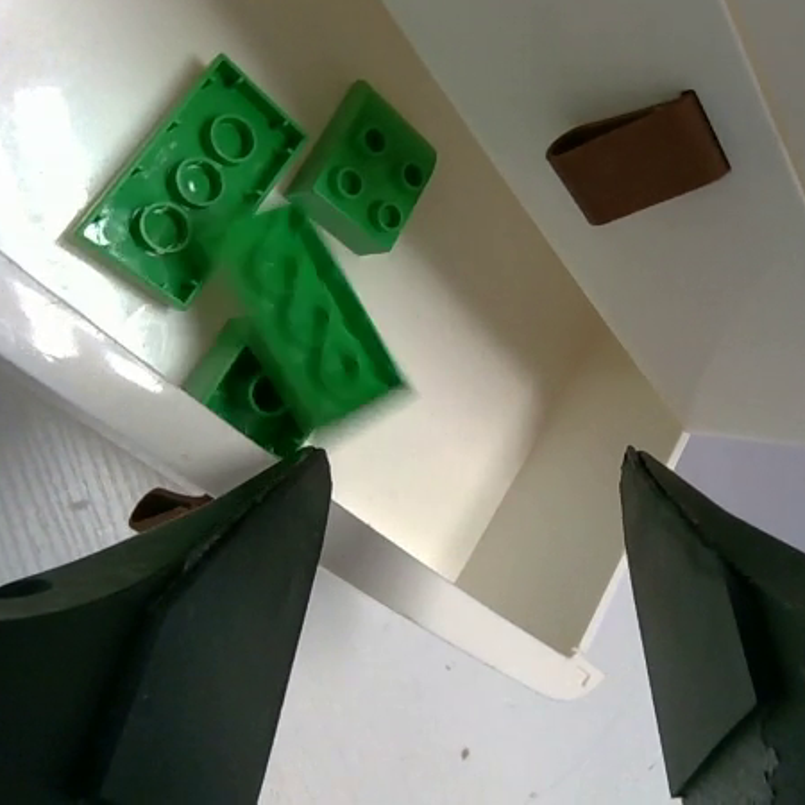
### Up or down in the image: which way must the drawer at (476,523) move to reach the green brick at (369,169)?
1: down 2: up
2

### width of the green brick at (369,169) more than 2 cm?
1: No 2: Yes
2

